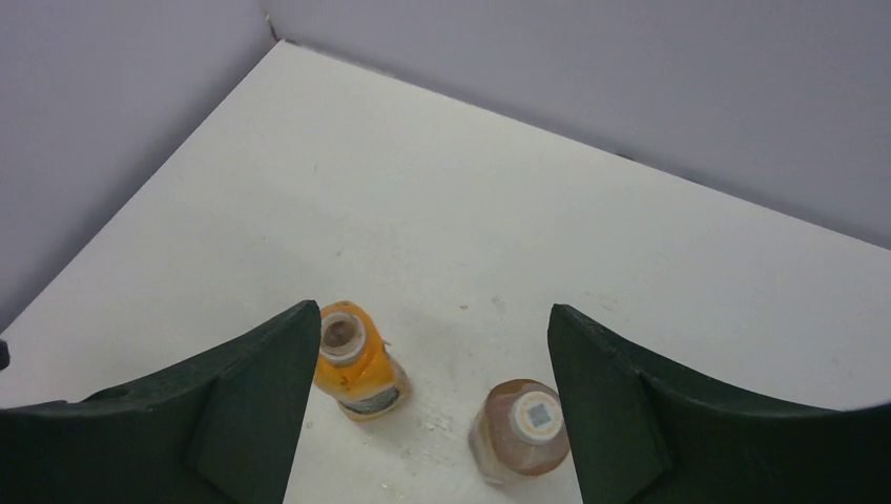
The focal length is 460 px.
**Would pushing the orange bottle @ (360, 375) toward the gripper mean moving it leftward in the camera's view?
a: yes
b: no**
b

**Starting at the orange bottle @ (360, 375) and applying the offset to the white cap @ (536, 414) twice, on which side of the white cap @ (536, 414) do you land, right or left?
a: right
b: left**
a

